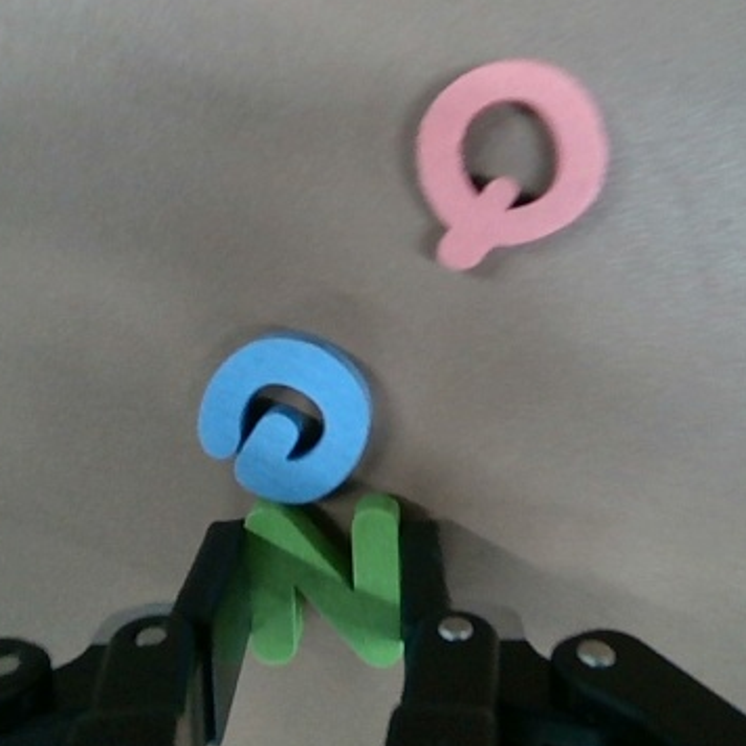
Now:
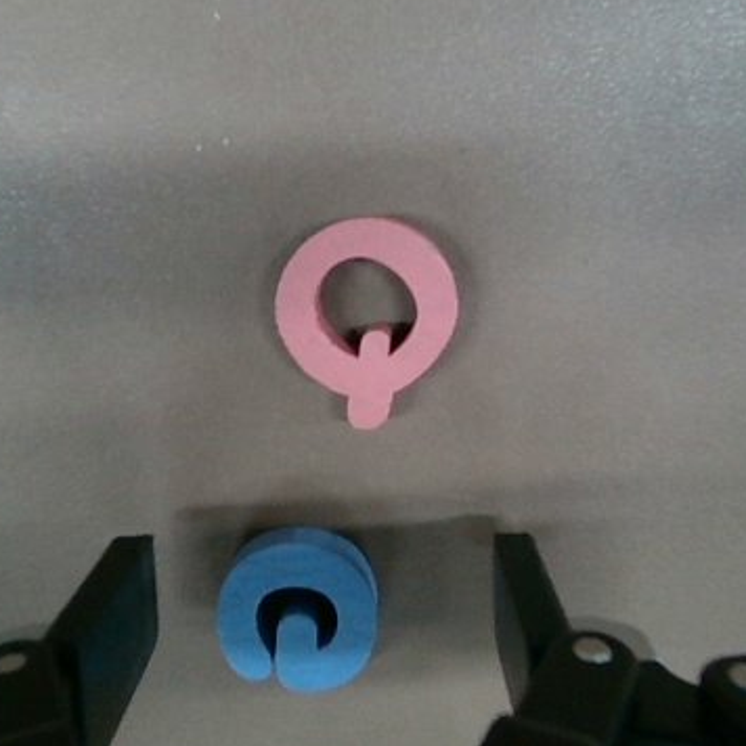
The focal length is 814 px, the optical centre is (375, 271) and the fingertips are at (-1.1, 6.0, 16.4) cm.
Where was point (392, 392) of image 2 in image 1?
[492, 245]
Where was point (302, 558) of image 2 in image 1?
[316, 364]
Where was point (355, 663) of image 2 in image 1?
[324, 485]
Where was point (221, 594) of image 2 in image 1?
[226, 362]
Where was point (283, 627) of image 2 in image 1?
[265, 423]
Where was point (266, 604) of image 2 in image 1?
[262, 393]
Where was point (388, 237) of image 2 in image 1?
[567, 96]
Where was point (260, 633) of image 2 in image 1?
[242, 417]
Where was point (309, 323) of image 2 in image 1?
[449, 142]
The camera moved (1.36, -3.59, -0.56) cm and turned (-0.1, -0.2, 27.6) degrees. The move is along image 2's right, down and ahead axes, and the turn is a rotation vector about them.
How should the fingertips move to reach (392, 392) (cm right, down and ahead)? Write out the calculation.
Same point in image 1: (492, 245)
Lens distortion: small
Without the rotation = (492, 245) rotated by (0.1, 0.2, -27.6) degrees = (469, 192)
Parallax in y = 192 − 392 = -200 px
Pixels from centre = 192 − 271 = -79 px
Depth = (focal length × move down − pixels from centre × move ahead) ÷ parallax = (814 × (-3.59) − (-79) × (-0.56)) ÷ (-200) = (-2922.26 − 44.24) ÷ (-200) = -2966.5 ÷ (-200) = 14.8 cm
Right of the camera = (x − centre x) × depth ÷ focal length = (392 − 375) × 14.8 ÷ 814 = 0.3 cm
Down from the camera = (y − centre y) × depth ÷ focal length = (392 − 271) × 14.8 ÷ 814 = 2.2 cm
Offset = (right, down, depth) − fingertips = (0.3, 2.2, 14.8) − (-1.1, 6.0, 16.4) = (1.4, -3.8, -1.6) cm
Would closing now pinch that exact spot? no
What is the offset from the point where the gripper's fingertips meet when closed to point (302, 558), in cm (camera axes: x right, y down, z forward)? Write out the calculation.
Same point in image 1: (316, 364)
Lens distortion: small
Without the rotation = (316, 364) rotated by (0.1, 0.2, -27.6) degrees = (368, 379)
Parallax in y = 379 − 558 = -179 px
Pixels from centre = 379 − 271 = 108 px
Depth = (focal length × move down − pixels from centre × move ahead) ÷ parallax = (814 × (-3.59) − 108 × (-0.56)) ÷ (-179) = (-2922.26 − (-60.48)) ÷ (-179) = -2861.78 ÷ (-179) = 16.0 cm
Right of the camera = (x − centre x) × depth ÷ focal length = (302 − 375) × 16.0 ÷ 814 = -1.4 cm
Down from the camera = (y − centre y) × depth ÷ focal length = (558 − 271) × 16.0 ÷ 814 = 5.6 cm
Offset = (right, down, depth) − fingertips = (-1.4, 5.6, 16.0) − (-1.1, 6.0, 16.4) = (-0.3, -0.4, -0.4) cm
Would closing now pinch that exact spot? yes
